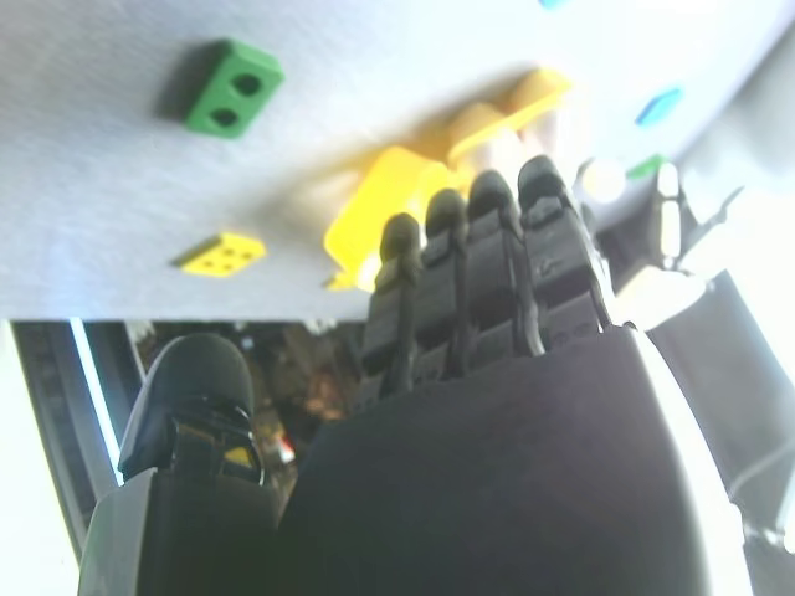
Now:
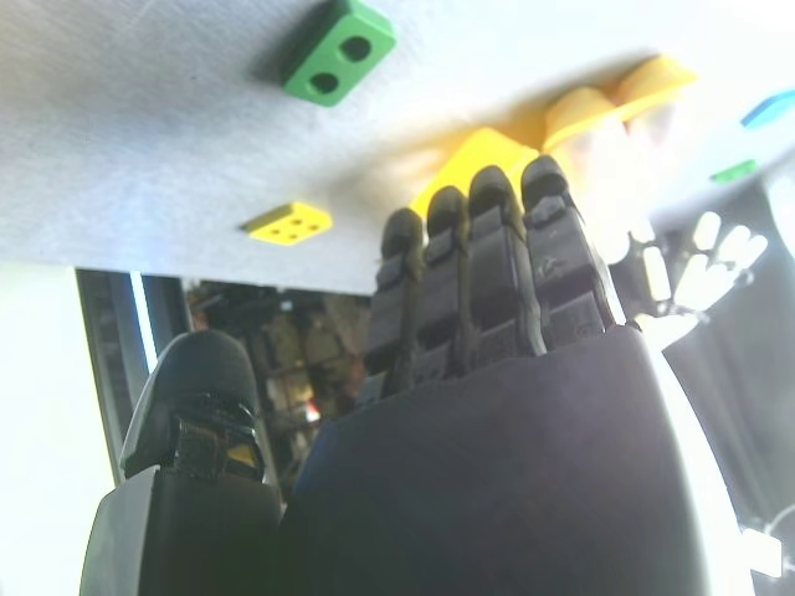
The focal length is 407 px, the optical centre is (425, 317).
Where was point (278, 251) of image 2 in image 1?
[216, 284]
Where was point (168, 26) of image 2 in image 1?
[64, 79]
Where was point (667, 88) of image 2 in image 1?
[548, 97]
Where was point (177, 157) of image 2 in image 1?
[93, 199]
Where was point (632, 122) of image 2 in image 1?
[524, 130]
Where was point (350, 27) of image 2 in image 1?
[237, 66]
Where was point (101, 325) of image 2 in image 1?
[43, 379]
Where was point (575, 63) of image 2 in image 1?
[463, 82]
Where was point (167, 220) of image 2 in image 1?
[94, 262]
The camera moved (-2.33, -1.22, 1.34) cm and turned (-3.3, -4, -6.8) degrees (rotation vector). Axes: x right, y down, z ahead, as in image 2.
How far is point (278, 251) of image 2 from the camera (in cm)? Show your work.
Match in image 1: (216, 284)
Lens distortion: small
With the camera's turn undone = (216, 284) rotated by (3.3, 4, 6.8) degrees = (256, 239)
Parallax in x = 256 - 278 = -22 px
Pixels from centre = 256 - 425 = -169 px
Depth = (focal length * move right - pixels from centre * move ahead) / parallax = (407 * (-2.33) - (-169) * 1.34) / (-22) = (-948.31 - (-226.46)) / (-22) = -721.85 / (-22) = 32.8 cm
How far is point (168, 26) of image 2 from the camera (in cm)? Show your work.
Match in image 1: (64, 79)
Lens distortion: too large to triangulate
Depth: about 12.9 cm
